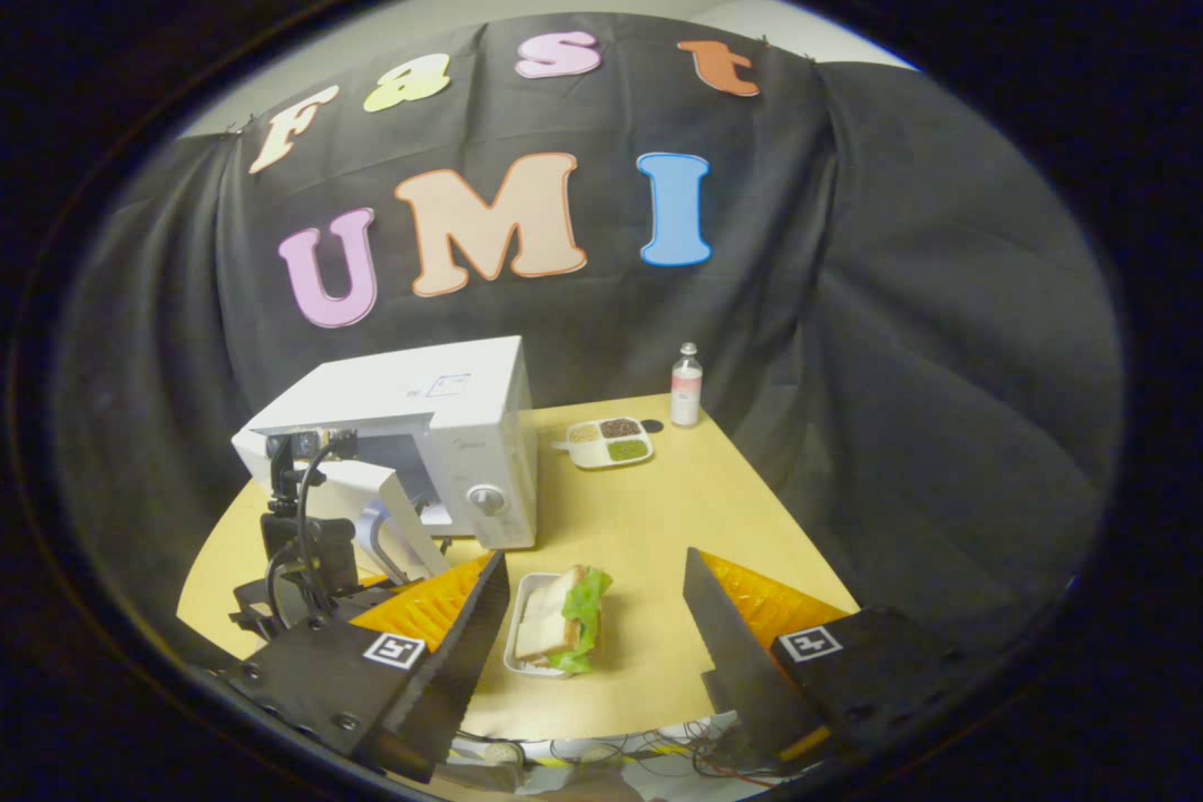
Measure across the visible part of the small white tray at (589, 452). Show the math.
Actual span: about 18.5 cm
Edge pixels: (555, 448), (649, 438)
Span in the image = sqrt((649 - 555)^2 + (448 - 438)^2) = 95 px
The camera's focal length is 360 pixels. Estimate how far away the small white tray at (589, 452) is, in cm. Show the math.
Depth = focal length * actual span / span in the image = 360 * 18.5 / 95 = 70.1 cm
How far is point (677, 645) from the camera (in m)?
0.320
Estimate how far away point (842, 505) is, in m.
0.762
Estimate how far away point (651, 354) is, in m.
0.820
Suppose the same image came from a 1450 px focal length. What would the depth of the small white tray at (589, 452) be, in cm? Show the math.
Depth = focal length * actual span / span in the image = 1450 * 18.5 / 95 = 282.4 cm
